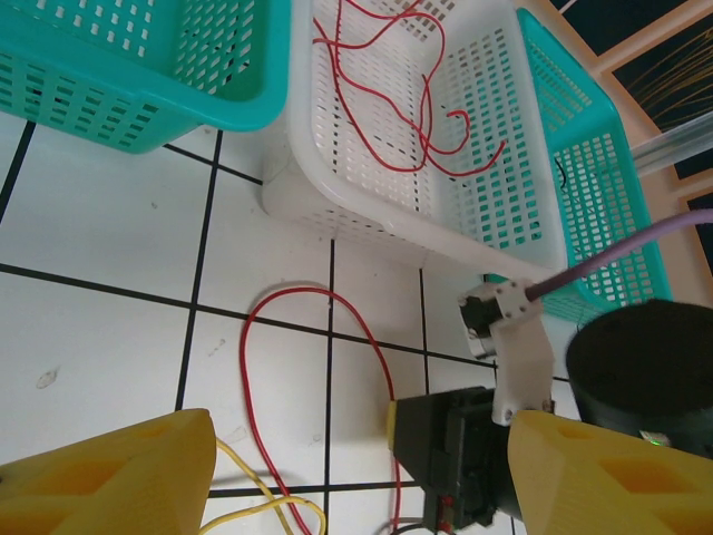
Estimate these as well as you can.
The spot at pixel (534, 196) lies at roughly 38.2 centimeters from the camera.
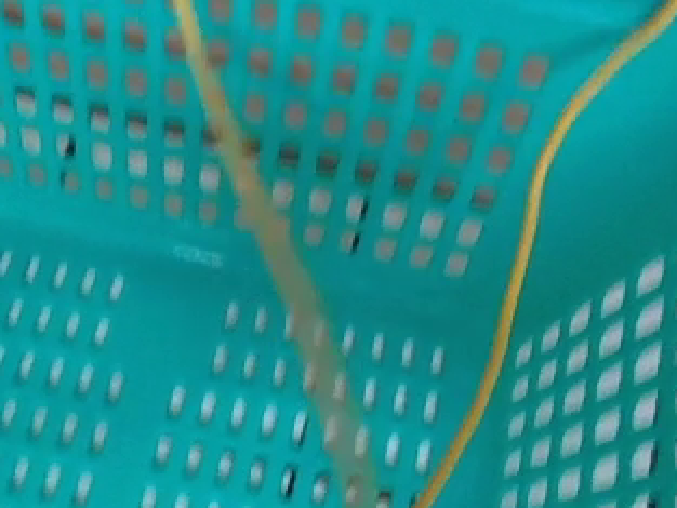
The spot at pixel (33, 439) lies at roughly 22.8 centimeters from the camera.
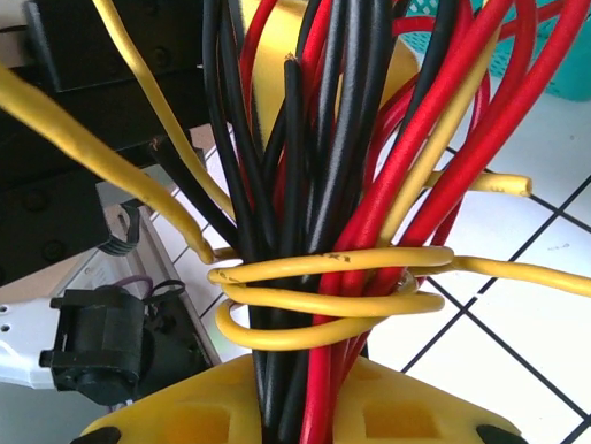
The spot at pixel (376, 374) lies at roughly 7.9 centimeters from the camera.
